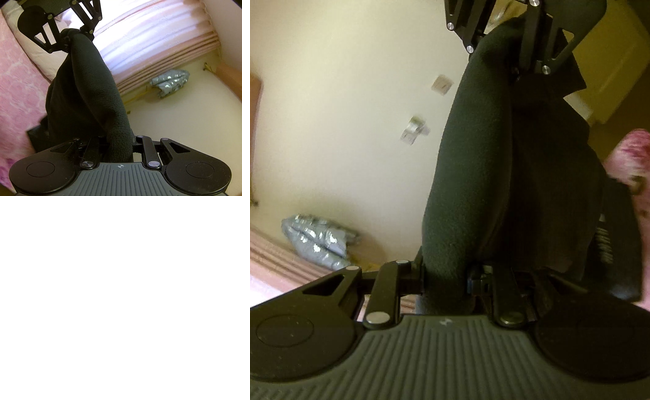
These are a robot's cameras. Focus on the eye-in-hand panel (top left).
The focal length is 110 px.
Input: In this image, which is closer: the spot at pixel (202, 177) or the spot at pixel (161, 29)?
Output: The spot at pixel (202, 177)
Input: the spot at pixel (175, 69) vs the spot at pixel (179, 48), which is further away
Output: The spot at pixel (175, 69)
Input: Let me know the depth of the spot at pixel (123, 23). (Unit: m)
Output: 1.50 m
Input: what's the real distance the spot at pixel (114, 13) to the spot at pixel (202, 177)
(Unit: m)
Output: 1.99 m
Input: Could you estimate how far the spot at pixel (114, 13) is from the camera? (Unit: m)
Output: 1.34 m
